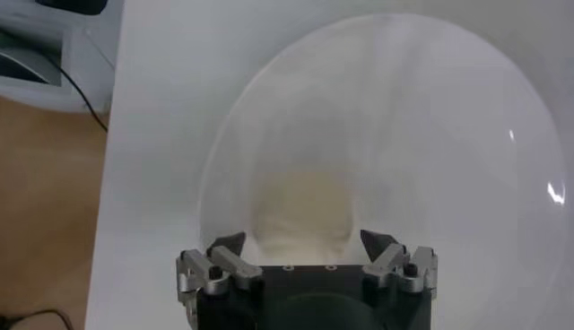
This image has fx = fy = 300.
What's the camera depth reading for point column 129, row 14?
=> 0.217 metres.
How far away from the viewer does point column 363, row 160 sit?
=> It's 0.247 metres away.
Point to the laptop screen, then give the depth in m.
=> I don't see a laptop screen.
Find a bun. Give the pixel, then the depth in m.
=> column 304, row 218, 0.242 metres
